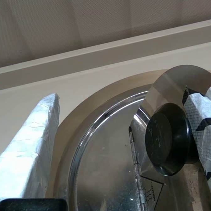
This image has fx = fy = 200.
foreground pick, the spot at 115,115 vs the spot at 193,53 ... The spot at 115,115.
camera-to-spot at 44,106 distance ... 89 millimeters.
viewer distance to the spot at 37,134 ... 72 millimeters.
